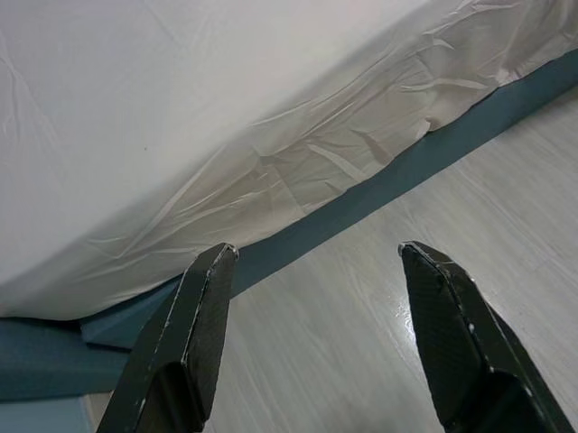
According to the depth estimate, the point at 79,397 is 71 centimetres from the camera.
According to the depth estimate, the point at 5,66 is 68 centimetres from the camera.
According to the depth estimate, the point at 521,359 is 7 centimetres from the camera.
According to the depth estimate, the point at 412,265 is 11 centimetres from the camera.
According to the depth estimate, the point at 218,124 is 47 centimetres from the camera.
